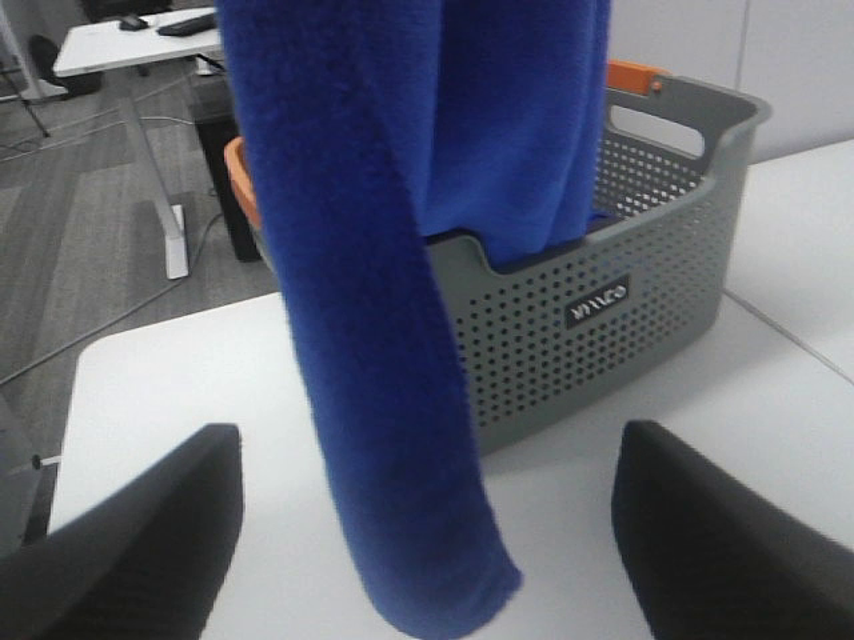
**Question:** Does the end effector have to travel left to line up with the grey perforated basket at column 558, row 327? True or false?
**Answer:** False

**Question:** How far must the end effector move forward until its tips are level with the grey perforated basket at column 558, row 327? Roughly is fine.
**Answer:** 31 cm

